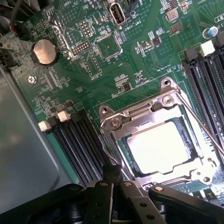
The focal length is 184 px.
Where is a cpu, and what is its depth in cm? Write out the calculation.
Position in the image: (161, 148)
Edge pixels: (135, 160), (182, 140)
Size in pixels = √((182 − 135)² + (160 − 140)²) = 51 px
Actual size ≈ 4.3 cm
Distance from the camera = focal length × actual size / size in pixels = 184 × 4.3 / 51 = 15.5 cm
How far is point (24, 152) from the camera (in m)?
0.15
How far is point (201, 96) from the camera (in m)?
0.14
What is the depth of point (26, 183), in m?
0.14
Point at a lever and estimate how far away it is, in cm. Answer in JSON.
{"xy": [214, 142], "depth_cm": 13.0}
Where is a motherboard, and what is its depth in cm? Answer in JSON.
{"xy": [135, 61], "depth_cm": 14.6}
